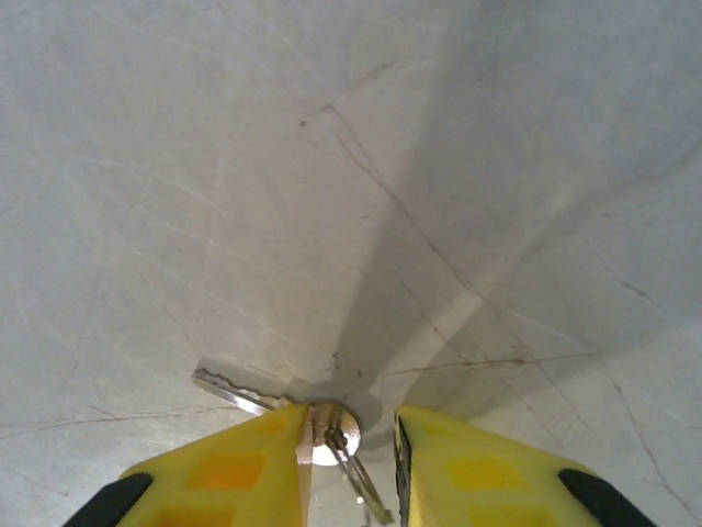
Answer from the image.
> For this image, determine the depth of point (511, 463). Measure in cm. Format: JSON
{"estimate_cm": 6.7}
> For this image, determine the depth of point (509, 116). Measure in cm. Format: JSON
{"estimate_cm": 6.6}
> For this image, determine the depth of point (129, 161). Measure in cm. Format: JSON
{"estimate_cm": 8.0}
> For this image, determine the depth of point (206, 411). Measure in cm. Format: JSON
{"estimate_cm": 10.1}
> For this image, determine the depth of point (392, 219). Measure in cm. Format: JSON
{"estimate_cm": 7.6}
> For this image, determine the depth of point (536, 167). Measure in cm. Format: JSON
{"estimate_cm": 6.8}
